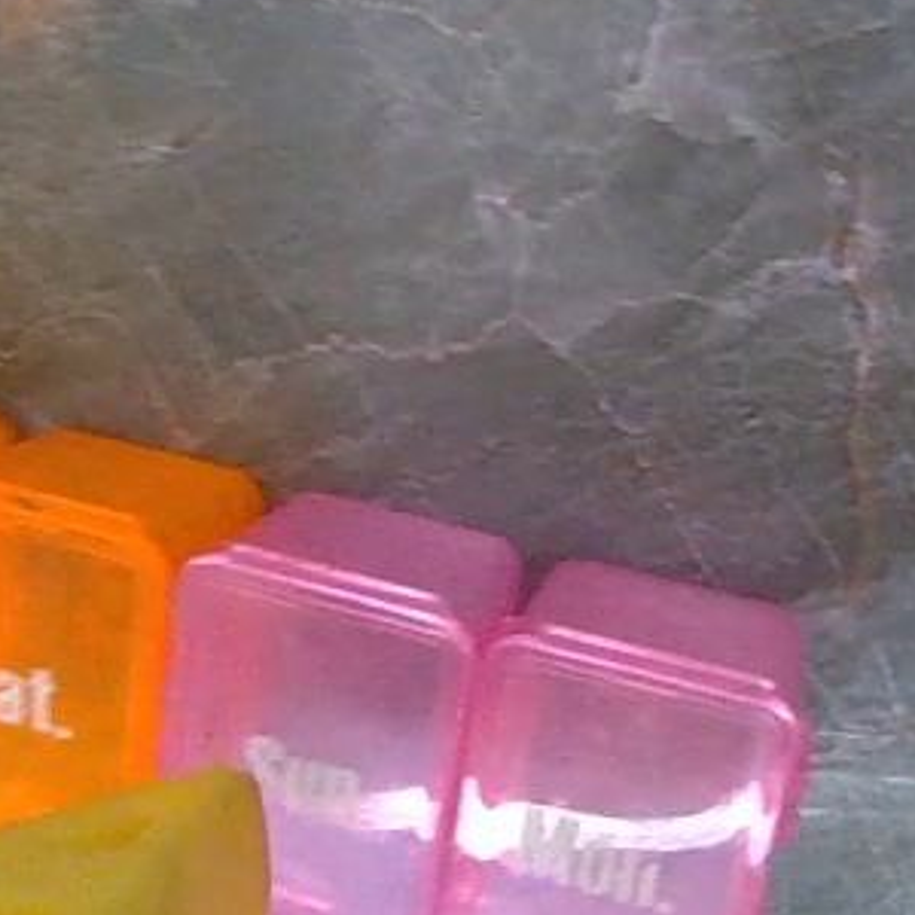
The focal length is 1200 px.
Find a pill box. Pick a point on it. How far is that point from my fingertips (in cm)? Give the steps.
Where the fingertips would meet: pixel (621, 828), depth: about 9.3 cm
Pill box: pixel (330, 635), depth: about 10.5 cm
Forward = object depth - fingertip depth = 10.5 - 9.3 = 1.2 cm
Right of the fingertips: about -2.5 cm
Down from the fingertips: about -1.3 cm
Total distance = sqrt(forward^2 + right^2 + down^2) = sqrt(1.2^2 + (-2.5)^2 + (-1.3)^2) = 3.1 cm
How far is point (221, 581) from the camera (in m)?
0.11
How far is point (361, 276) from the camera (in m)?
0.12
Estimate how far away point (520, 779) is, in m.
0.10
